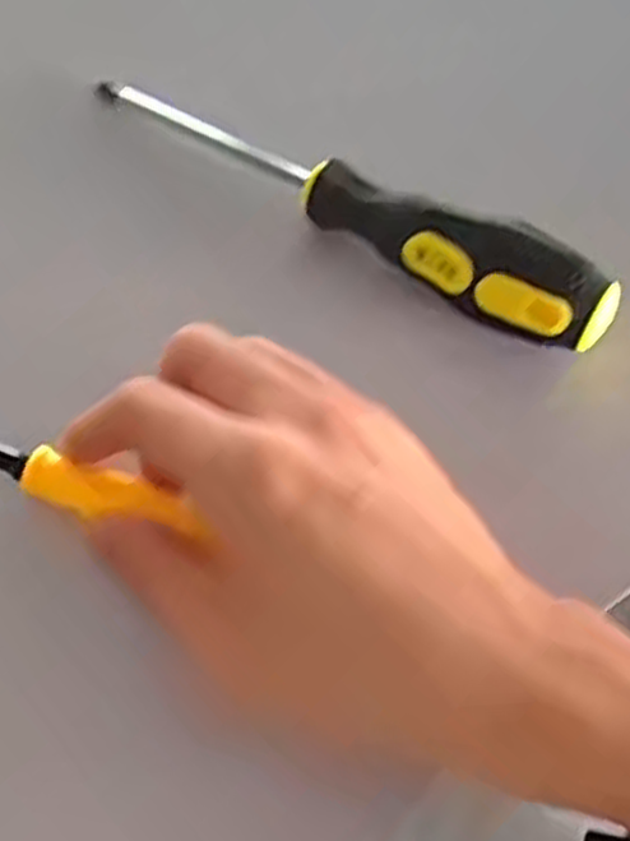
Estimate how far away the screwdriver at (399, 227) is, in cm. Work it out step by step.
Opposite edges: (106, 82), (607, 333)
Physical size parallel to the image plane ~ 19.1 cm
Size in the image = sqrt((607 - 106)**2 + (333 - 82)**2) = 560 px
Focal length ~ 980 px
Distance = focal length * physical size / size in the image = 980 * 19.1 / 560 = 33.4 cm
